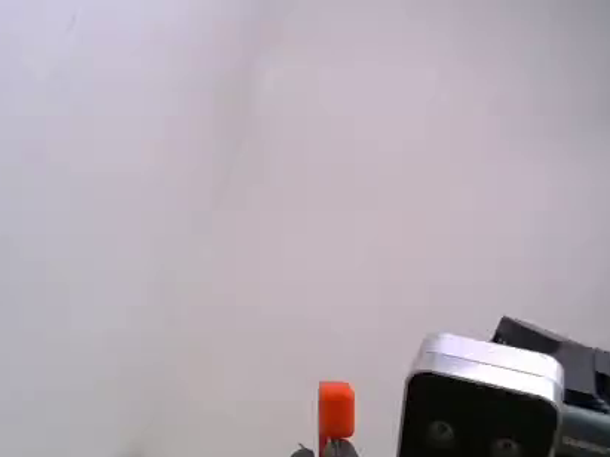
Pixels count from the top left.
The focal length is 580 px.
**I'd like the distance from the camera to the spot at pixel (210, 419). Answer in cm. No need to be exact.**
roughly 98 centimetres

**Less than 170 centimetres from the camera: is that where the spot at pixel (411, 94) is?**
yes

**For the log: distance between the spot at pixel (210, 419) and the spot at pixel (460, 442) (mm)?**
roughly 889 millimetres

